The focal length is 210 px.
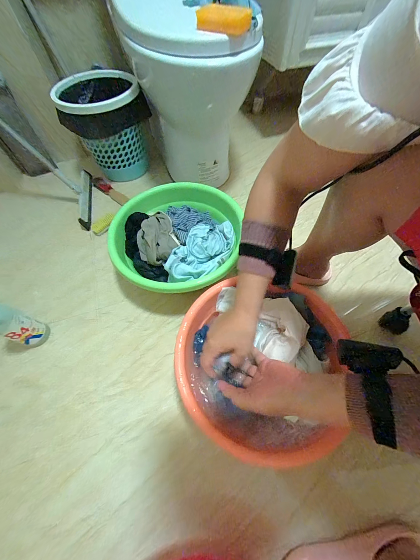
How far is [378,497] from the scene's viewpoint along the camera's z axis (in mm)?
404

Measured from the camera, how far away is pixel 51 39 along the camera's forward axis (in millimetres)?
763

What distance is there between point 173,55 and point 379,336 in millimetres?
798

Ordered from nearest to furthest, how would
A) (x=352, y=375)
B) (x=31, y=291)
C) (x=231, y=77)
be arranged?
(x=352, y=375) < (x=231, y=77) < (x=31, y=291)

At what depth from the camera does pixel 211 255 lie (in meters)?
0.571

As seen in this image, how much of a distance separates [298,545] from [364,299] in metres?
0.536

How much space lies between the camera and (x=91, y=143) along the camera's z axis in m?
0.713

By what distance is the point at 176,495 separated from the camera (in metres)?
0.410

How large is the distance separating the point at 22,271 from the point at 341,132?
831 mm

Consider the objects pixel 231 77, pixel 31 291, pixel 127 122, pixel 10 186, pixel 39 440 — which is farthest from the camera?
pixel 10 186

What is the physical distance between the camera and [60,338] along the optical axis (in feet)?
1.841

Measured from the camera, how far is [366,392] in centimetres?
27.3

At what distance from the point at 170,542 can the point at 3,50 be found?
1.299 m

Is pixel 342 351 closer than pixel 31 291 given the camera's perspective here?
Yes

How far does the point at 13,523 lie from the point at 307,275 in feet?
2.648

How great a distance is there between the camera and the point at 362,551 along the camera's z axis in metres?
0.345

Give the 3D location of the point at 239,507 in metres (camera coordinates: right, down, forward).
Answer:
(0.056, 0.425, 0.402)

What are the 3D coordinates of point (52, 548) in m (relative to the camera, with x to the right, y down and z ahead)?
(-0.275, 0.468, 0.375)

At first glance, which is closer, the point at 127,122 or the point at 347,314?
the point at 347,314

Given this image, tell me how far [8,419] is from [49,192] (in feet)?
2.595

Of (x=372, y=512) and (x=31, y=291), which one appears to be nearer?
(x=372, y=512)

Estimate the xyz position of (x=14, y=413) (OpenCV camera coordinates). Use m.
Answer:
(-0.438, 0.300, 0.482)

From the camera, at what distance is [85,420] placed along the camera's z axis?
47.2cm
